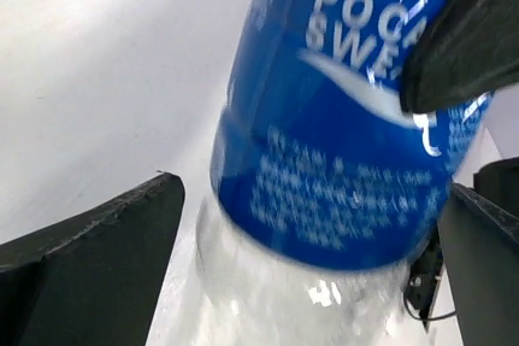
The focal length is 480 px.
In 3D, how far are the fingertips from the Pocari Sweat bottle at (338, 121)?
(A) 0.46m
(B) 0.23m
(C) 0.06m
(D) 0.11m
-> (C) 0.06m
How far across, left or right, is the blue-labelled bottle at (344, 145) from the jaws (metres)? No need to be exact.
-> Right by 0.01m.
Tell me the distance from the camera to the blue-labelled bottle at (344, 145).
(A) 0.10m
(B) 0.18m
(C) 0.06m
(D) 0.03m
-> (A) 0.10m
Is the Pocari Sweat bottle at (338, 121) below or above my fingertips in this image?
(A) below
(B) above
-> (B) above
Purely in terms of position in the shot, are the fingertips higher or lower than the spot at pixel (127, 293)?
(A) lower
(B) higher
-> (B) higher
